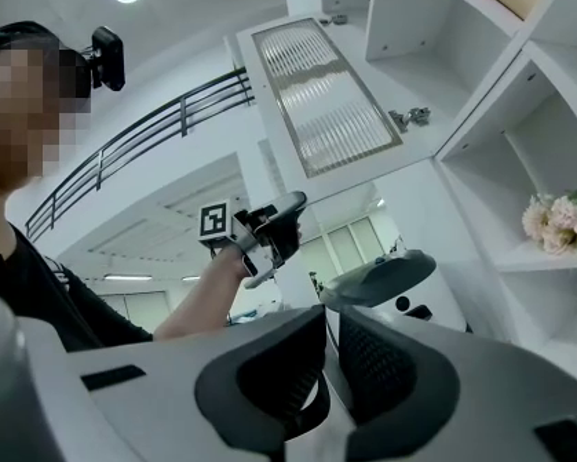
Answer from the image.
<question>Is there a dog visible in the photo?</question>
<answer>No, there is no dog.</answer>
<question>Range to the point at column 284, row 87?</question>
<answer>The scene depth at the point at column 284, row 87 is 0.451 meters.</answer>
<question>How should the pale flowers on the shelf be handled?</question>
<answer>Gently, without crushing the petals.</answer>
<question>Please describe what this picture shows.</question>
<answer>A person in a dark top, wearing a head-mounted device and a hand-held device bearing a black-and-white marker, stands near a white cabinet with an open door in a bright indoor space, seen from below past dark gripper jaws.</answer>
